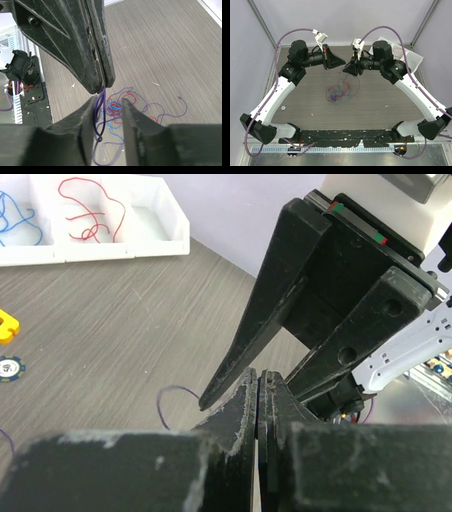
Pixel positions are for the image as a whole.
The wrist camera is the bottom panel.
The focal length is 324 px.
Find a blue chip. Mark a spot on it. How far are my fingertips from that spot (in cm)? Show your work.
Where the fingertips would meet: pixel (261, 373), depth ≈ 14.9 cm
Blue chip: pixel (6, 368), depth ≈ 44.4 cm
Forward = object depth - fingertip depth = 44.4 - 14.9 = 29.5 cm
Right of the fingertips ≈ -36.2 cm
Down from the fingertips ≈ 3.1 cm
Total distance = √(forward² + right² + down²) = √(29.5² + (-36.2)² + 3.1²) = 46.8 cm
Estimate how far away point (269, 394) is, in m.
0.105
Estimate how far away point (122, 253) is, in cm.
61.2
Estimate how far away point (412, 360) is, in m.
0.512
